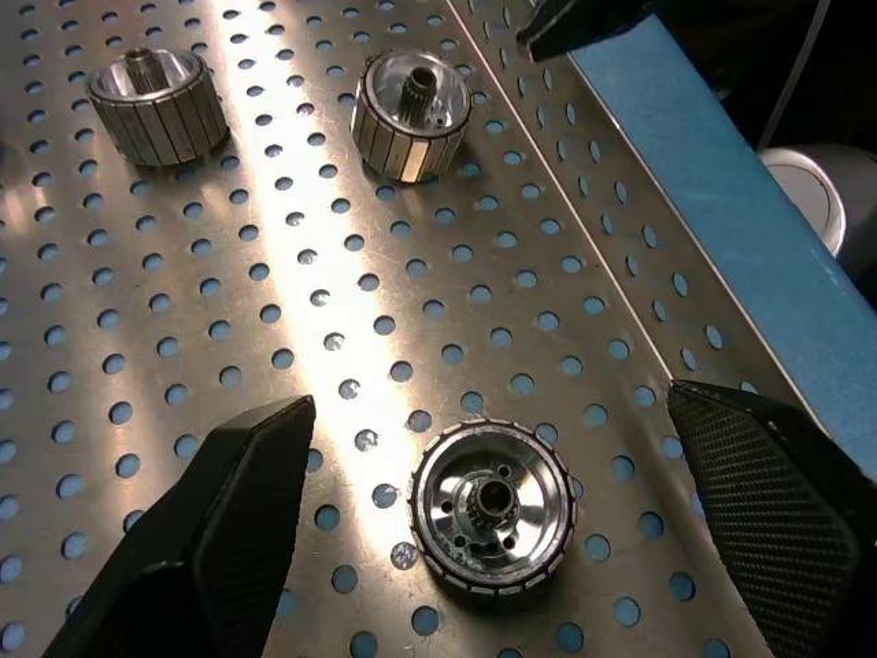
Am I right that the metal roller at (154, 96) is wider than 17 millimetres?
yes
